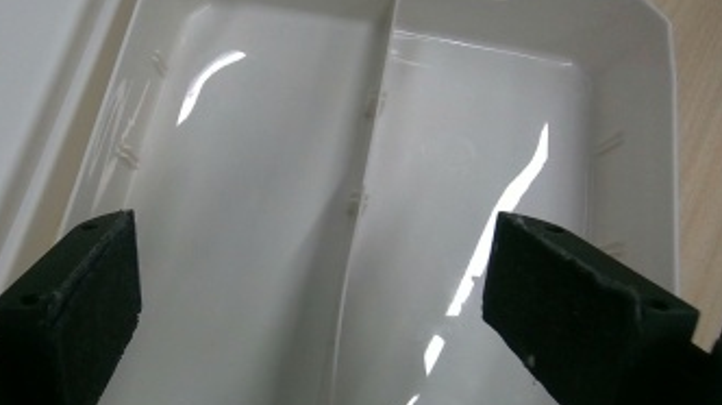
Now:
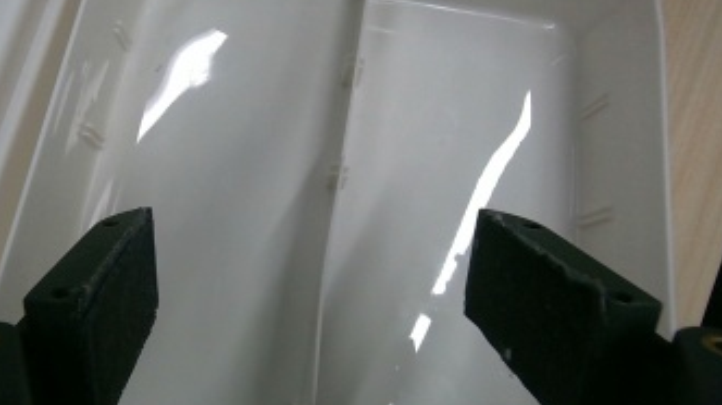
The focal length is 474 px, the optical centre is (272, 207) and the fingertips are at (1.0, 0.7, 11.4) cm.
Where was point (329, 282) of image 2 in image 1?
[347, 301]
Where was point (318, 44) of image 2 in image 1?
[343, 76]
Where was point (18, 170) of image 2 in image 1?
[59, 186]
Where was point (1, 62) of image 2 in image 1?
[49, 86]
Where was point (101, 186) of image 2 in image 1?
[134, 203]
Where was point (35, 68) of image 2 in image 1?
[80, 92]
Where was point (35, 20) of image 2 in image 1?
[82, 48]
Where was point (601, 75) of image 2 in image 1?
[616, 113]
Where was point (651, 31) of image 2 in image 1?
[665, 74]
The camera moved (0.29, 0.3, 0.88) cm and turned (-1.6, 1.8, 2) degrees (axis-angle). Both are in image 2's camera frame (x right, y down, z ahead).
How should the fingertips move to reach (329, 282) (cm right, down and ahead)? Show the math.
Same point in image 1: (347, 301)
Lens distortion: small
Corrected for the turn = (347, 301) rotated by (1.6, -1.8, -2) degrees = (334, 285)
Disparity in x = 334 - 329 = 5 px, too small to triangulate
Estimated depth ≈ 15.2 cm
Right of the camera = (x - centre x) × depth / focal length = (329 - 272) × 15.2 / 474 = 1.8 cm
Down from the camera = (y - centre y) × depth / focal length = (282 - 207) × 15.2 / 474 = 2.4 cm
From the fingertips = (right, down, depth) - fingertips = (1.8, 2.4, 15.2) - (1.0, 0.7, 11.4) = (0.8, 1.7, 3.8) cm
Between the fingers? no
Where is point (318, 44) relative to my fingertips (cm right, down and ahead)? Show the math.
Same point in image 1: (343, 76)
Lens distortion: small
Corrected for the turn = (343, 76) rotated by (1.6, -1.8, -2) degrees = (324, 60)
Disparity in y = 60 - 44 = 16 px
Pixels from centre = 60 - 207 = -147 px
Depth = (focal length × move down - pixels from centre × move ahead) / disparity = (474 × 0.3 - (-147) × 0.88) / 16 = (142.2 - (-129.36)) / 16 = 271.56 / 16 = 17.0 cm
Right of the camera = (x - centre x) × depth / focal length = (318 - 272) × 17.0 / 474 = 1.6 cm
Down from the camera = (y - centre y) × depth / focal length = (44 - 207) × 17.0 / 474 = -5.8 cm
From the fingertips = (right, down, depth) - fingertips = (1.6, -5.8, 17.0) - (1.0, 0.7, 11.4) = (0.6, -6.5, 5.6) cm
Between the fingers? no
